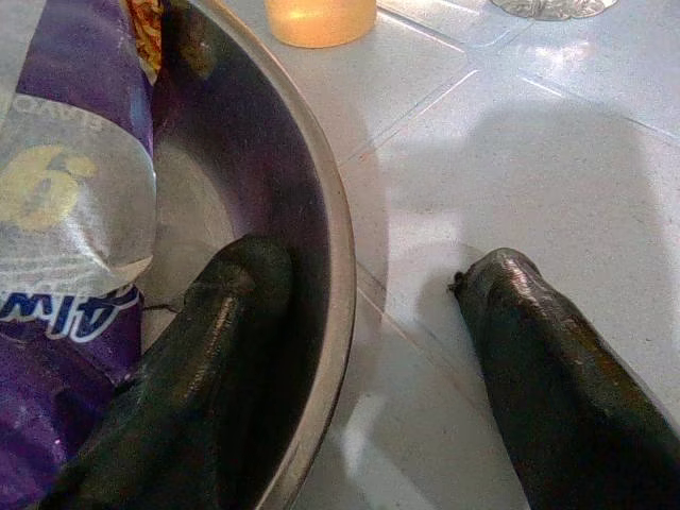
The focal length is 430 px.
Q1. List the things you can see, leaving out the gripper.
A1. metal bowl, purple packet, orange container, shiny clear or silvery object, white surface

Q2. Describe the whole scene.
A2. A round metal bowl sits on a white surface marked with lines, with a purple and whitish packet in it at the left. Two dark gripper fingers reach in from the bottom, one over the bowl and the other over the white surface. Part of an orange container and a shiny object show at the top edge.

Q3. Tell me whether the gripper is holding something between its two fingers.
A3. No, there is nothing held between the two fingers.

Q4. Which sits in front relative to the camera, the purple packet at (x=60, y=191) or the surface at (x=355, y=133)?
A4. purple packet at (x=60, y=191)

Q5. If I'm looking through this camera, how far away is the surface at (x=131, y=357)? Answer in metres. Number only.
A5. 0.086

